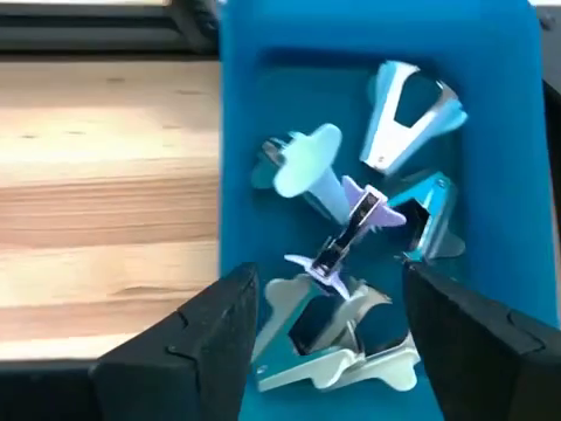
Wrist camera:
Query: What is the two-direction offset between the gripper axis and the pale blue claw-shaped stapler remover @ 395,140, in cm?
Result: 3.8 cm to the right and 2.2 cm up
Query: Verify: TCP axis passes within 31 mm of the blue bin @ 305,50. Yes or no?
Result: No
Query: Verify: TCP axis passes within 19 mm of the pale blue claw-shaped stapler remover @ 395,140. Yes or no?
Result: No
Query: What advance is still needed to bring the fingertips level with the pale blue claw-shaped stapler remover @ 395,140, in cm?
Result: 9.6 cm
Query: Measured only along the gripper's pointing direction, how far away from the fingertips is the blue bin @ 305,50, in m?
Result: 0.112 m
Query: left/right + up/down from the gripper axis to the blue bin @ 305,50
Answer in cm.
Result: 0.8 cm to the left and 6.5 cm up
